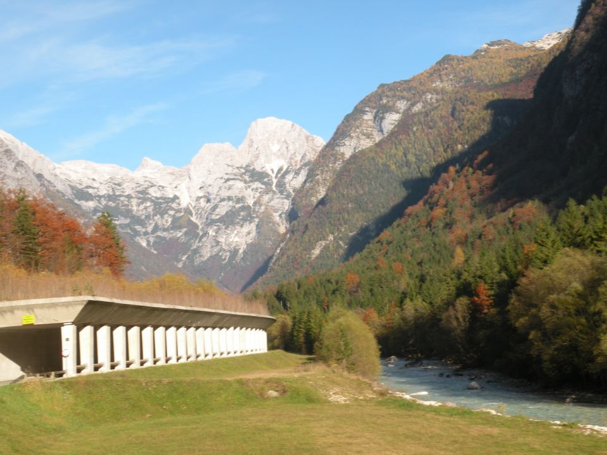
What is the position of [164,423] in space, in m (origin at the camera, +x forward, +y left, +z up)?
(32.97, 6.27, -8.87)

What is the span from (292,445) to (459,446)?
20.3ft

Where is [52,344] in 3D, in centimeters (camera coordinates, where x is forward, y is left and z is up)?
(6009, 2070, -966)

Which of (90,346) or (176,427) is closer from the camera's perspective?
(176,427)

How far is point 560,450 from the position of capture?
26016 millimetres

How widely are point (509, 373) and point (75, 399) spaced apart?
53.9 metres

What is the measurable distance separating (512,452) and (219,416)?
48.7 feet

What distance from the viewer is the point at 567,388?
59.9m

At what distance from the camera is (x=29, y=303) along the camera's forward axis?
4806 centimetres

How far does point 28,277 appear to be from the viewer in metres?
64.1

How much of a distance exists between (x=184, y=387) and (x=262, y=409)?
5.45 meters

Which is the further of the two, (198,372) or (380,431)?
(198,372)

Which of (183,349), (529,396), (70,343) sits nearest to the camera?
(70,343)

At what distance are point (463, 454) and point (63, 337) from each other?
32255 mm

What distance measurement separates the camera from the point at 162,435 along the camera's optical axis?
29031 mm

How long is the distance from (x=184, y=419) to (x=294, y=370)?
2695 centimetres

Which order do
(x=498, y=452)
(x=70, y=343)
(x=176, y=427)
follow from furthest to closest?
(x=70, y=343)
(x=176, y=427)
(x=498, y=452)

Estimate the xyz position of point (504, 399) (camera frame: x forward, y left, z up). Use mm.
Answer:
(56906, -15704, -13387)

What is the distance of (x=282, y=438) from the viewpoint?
2781 cm

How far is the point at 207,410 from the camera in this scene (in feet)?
126

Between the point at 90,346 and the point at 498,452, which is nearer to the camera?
the point at 498,452

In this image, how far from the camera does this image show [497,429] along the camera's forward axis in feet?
102

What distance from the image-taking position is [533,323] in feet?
213
